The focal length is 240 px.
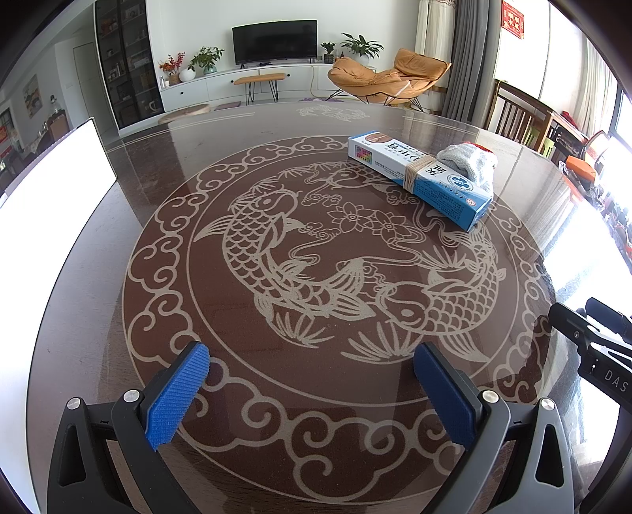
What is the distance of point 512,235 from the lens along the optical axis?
0.169 m

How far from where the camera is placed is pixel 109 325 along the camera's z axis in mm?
120

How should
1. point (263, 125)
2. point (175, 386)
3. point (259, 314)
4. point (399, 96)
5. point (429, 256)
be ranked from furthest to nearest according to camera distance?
point (399, 96), point (263, 125), point (429, 256), point (259, 314), point (175, 386)

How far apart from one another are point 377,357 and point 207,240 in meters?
0.134

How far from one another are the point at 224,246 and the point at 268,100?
106.36 inches

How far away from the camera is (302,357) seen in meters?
0.115

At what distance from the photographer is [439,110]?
76.60 inches

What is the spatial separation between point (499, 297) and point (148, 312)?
9.20 inches

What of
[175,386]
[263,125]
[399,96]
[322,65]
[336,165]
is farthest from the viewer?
[322,65]

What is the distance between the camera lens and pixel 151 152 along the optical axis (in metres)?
0.277

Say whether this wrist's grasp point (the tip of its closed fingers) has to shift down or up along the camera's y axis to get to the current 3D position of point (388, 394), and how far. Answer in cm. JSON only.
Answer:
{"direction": "down", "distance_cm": 2.3}

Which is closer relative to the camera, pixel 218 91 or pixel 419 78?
pixel 419 78

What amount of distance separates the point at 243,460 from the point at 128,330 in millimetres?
103

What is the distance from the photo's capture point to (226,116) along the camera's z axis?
342 millimetres

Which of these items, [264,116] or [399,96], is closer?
[264,116]

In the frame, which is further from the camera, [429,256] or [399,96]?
[399,96]

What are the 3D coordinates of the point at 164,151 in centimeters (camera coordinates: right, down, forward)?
(-20.6, -17.5, 27.1)

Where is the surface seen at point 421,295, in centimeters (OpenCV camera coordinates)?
(6.7, 1.3, 13.5)

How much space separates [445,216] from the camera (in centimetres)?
17.8

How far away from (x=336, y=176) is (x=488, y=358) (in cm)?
18.9

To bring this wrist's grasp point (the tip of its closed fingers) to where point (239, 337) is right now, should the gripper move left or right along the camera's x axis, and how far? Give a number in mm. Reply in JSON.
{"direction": "left", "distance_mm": 36}

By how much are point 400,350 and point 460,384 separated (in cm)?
4.7

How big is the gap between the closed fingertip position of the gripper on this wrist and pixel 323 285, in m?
0.031

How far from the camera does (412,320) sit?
12.5 centimetres

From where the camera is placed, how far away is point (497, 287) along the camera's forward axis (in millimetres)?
136

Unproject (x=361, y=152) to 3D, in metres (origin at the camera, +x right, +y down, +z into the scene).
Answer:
(0.051, -0.118, 0.211)

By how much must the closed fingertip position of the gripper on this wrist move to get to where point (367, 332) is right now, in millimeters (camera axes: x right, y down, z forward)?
(31, -4, -8)
